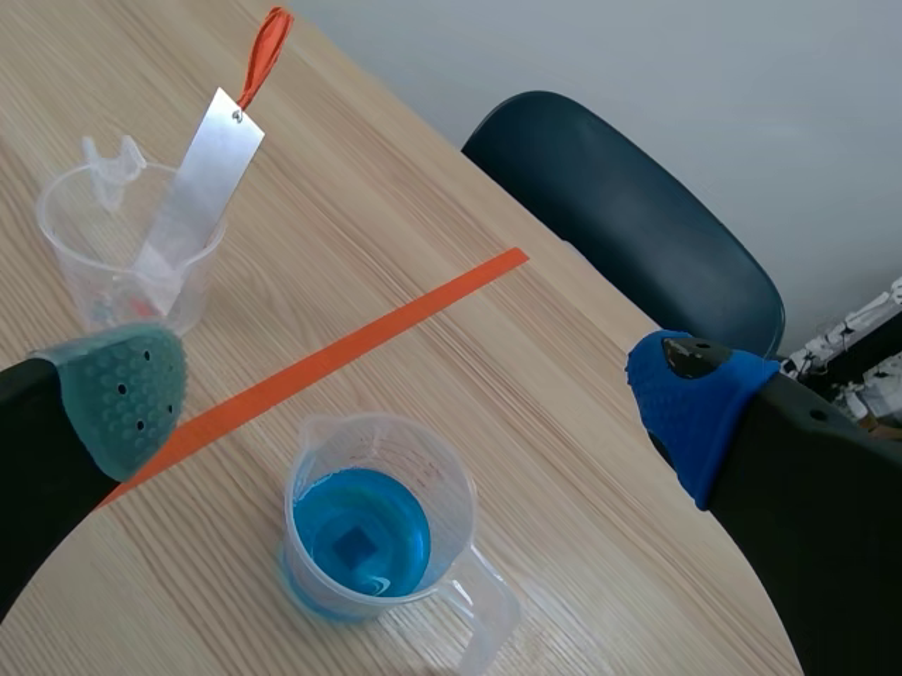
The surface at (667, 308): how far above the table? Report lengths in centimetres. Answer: about 0.0 cm
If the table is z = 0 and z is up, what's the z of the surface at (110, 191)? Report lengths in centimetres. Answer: about 6.9 cm
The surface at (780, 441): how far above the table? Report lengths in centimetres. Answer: about 28.6 cm
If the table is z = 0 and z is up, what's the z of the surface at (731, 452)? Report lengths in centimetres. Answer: about 27.4 cm
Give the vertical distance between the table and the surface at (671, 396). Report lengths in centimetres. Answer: about 27.0 cm
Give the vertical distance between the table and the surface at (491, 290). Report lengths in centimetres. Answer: about 0.0 cm
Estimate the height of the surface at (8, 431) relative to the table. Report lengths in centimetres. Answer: about 25.2 cm
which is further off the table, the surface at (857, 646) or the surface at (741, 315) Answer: the surface at (857, 646)
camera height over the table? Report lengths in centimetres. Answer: about 33.5 cm
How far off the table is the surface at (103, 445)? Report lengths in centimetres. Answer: about 23.9 cm
